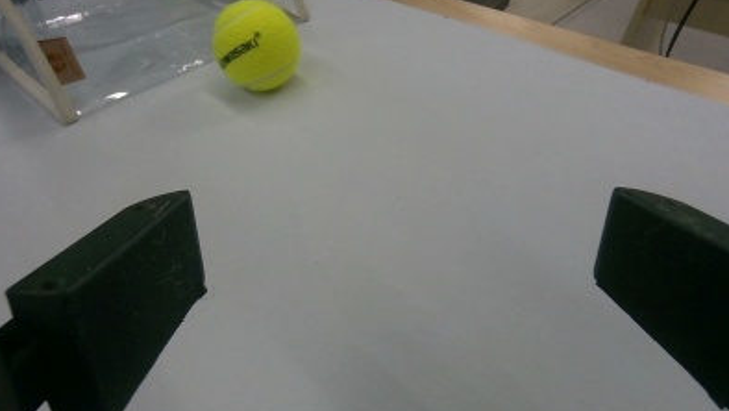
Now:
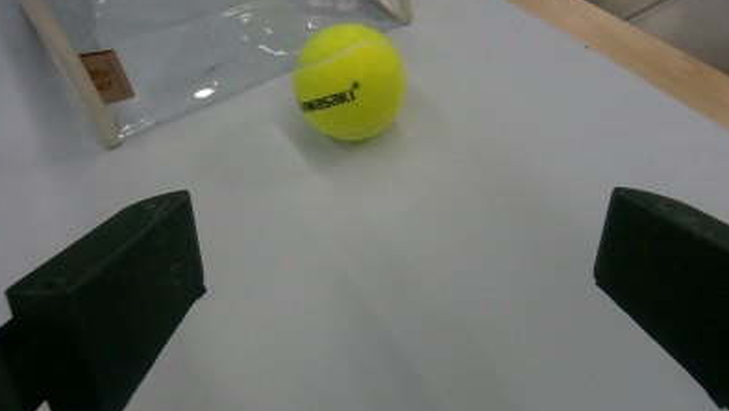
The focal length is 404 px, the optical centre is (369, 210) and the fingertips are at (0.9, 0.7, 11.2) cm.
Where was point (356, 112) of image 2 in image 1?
[261, 56]
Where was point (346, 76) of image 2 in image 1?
[249, 29]
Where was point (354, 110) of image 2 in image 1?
[260, 55]
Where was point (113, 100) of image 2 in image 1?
[68, 81]
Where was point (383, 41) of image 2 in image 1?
[275, 7]
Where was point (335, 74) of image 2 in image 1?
[241, 29]
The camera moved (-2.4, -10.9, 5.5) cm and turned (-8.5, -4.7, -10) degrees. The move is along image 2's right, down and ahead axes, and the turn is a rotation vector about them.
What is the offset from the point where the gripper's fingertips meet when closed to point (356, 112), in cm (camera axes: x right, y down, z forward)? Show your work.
In image 1: (261, 56)
Lens distortion: small
Corrected for the turn = (261, 56) rotated by (8.5, 4.7, 10) degrees = (324, -29)
Parallax in y = -29 - 112 = -141 px
Pixels from centre = -29 - 210 = -239 px
Depth = (focal length * move down - pixels from centre * move ahead) / parallax = (404 * (-10.9) - (-239) * 5.5) / (-141) = (-4403.6 - (-1314.5)) / (-141) = -3089.1 / (-141) = 21.9 cm
Right of the camera = (x - centre x) * depth / focal length = (356 - 369) * 21.9 / 404 = -0.7 cm
Down from the camera = (y - centre y) * depth / focal length = (112 - 210) * 21.9 / 404 = -5.3 cm
Offset = (right, down, depth) - fingertips = (-0.7, -5.3, 21.9) - (0.9, 0.7, 11.2) = (-1.6, -6.0, 10.7) cm
Between the fingers? no
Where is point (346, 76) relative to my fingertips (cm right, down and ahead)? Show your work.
In image 1: (249, 29)
Lens distortion: small
Corrected for the turn = (249, 29) rotated by (8.5, 4.7, 10) degrees = (316, -61)
Parallax in y = -61 - 76 = -137 px
Pixels from centre = -61 - 210 = -271 px
Depth = (focal length * move down - pixels from centre * move ahead) / parallax = (404 * (-10.9) - (-271) * 5.5) / (-137) = (-4403.6 - (-1490.5)) / (-137) = -2913.1 / (-137) = 21.3 cm
Right of the camera = (x - centre x) * depth / focal length = (346 - 369) * 21.3 / 404 = -1.2 cm
Down from the camera = (y - centre y) * depth / focal length = (76 - 210) * 21.3 / 404 = -7.1 cm
Offset = (right, down, depth) - fingertips = (-1.2, -7.1, 21.3) - (0.9, 0.7, 11.2) = (-2.1, -7.8, 10.1) cm
Between the fingers? no
